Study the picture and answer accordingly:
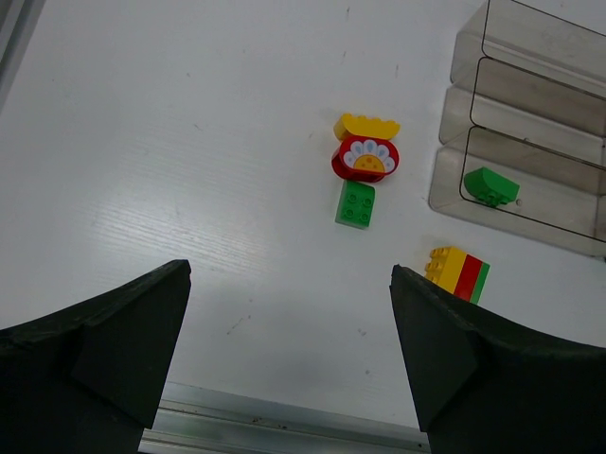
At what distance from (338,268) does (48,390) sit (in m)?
0.327

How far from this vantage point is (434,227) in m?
0.411

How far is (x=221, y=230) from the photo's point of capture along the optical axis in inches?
14.48

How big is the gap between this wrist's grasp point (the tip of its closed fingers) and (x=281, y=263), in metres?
0.226

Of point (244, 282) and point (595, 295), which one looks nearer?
point (244, 282)

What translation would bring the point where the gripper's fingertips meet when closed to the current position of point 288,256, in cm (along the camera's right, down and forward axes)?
(-0.9, 1.0, 22.7)

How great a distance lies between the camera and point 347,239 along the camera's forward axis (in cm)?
39.0

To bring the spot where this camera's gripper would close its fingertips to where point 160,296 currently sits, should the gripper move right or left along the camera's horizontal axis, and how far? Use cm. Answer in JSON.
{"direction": "left", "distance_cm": 4.1}

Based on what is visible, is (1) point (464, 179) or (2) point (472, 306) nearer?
(2) point (472, 306)

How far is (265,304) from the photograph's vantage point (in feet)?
1.204

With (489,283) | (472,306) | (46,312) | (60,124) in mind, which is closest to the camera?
(472,306)

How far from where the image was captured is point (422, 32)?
17.29 inches

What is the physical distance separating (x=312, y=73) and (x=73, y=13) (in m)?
0.248

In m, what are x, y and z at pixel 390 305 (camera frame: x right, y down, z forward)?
(0.092, 0.079, 0.390)

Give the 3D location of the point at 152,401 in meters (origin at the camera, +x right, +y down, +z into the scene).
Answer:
(-0.047, 0.054, 0.116)

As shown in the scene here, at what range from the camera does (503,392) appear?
0.066 m

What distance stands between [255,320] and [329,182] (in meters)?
0.161

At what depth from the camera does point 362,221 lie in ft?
1.232

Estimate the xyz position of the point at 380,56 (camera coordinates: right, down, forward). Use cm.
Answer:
(8.8, -20.0, 42.4)

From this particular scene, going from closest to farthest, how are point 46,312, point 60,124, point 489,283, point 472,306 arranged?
1. point 472,306
2. point 46,312
3. point 60,124
4. point 489,283

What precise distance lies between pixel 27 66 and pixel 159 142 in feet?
0.465

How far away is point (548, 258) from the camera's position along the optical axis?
433 millimetres

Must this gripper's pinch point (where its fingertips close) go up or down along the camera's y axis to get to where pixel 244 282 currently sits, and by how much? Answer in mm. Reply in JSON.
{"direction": "down", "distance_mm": 34}

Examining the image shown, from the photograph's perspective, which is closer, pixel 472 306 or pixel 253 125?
pixel 472 306

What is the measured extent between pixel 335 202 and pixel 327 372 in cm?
17.2

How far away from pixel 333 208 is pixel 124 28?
0.927 ft

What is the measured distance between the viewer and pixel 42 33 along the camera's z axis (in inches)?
14.19
